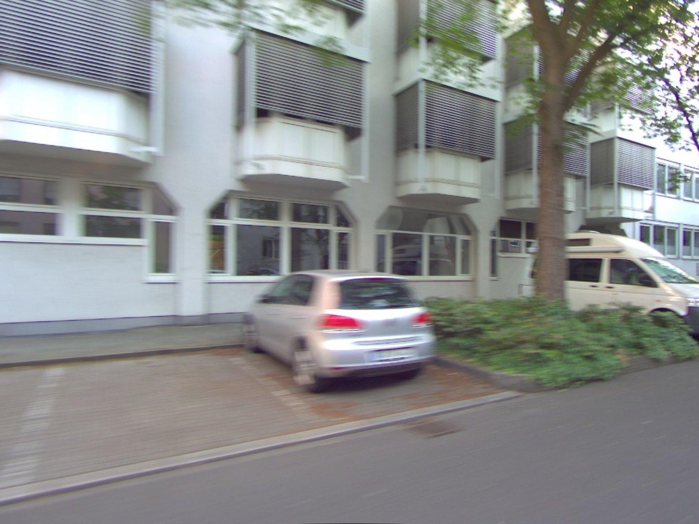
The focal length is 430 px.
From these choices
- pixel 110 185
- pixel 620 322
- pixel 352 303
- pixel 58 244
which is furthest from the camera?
pixel 110 185

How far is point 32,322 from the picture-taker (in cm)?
855

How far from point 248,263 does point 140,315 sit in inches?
421

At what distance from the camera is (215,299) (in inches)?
407

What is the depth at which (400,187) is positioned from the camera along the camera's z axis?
12385 mm

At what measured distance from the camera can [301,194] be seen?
11251mm

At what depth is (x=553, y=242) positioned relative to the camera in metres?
7.32

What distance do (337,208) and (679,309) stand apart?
30.1 ft

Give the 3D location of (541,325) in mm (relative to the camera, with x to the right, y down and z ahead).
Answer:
(2688, 859, 5971)

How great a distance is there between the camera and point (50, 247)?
871 cm

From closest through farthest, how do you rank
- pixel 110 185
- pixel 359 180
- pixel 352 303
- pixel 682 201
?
pixel 352 303 → pixel 110 185 → pixel 359 180 → pixel 682 201

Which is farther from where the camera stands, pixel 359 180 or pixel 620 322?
pixel 359 180

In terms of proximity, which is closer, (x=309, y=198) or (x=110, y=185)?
(x=110, y=185)

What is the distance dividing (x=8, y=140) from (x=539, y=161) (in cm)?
925

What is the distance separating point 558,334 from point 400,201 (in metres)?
7.28

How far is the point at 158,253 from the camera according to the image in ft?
37.2

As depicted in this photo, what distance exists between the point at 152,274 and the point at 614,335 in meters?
9.14

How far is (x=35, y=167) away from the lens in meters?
8.38

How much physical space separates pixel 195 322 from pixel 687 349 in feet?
32.1

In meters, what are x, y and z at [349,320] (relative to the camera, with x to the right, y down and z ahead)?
(0.00, 0.67, 5.13)

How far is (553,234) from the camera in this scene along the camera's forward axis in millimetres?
7337

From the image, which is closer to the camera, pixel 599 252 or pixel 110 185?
pixel 110 185

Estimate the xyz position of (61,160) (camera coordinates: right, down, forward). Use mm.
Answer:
(-5708, -1938, 8602)
